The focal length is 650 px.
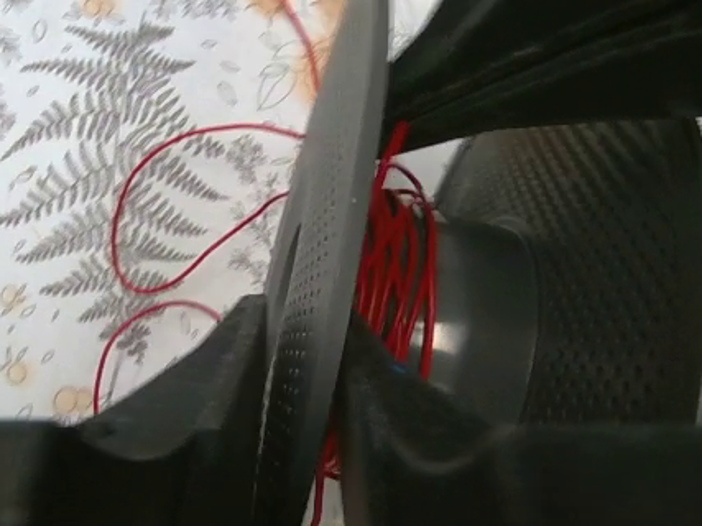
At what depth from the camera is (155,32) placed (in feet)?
0.97

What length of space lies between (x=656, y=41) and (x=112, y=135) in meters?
0.25

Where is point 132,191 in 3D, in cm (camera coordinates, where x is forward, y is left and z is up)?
(28.6, 10.0, 3.3)

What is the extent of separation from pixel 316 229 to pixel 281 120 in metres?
0.20

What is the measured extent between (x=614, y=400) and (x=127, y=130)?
235 mm

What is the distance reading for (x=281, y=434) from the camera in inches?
4.12

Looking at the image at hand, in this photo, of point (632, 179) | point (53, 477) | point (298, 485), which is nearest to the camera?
point (53, 477)

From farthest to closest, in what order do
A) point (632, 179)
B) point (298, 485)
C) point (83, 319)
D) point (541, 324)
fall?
point (83, 319), point (541, 324), point (632, 179), point (298, 485)

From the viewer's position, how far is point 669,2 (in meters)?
0.09

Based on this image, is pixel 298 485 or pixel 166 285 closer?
pixel 298 485

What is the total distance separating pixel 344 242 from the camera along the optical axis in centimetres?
10.1

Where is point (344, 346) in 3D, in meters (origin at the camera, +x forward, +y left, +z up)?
(0.109, 0.001, -0.014)

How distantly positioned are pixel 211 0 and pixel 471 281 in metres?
0.21

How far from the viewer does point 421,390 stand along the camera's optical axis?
0.307 feet

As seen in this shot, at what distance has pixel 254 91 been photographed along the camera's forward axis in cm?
30.2

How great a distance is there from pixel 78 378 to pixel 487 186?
190mm

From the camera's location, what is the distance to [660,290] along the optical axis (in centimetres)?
12.8

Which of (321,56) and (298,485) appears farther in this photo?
(321,56)

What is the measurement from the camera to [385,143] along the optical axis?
0.15 meters

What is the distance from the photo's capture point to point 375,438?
0.247 ft

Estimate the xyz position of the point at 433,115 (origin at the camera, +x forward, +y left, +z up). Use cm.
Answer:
(13.7, -1.7, 3.1)

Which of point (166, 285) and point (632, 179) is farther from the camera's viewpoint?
point (166, 285)

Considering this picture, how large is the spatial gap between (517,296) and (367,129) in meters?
0.09
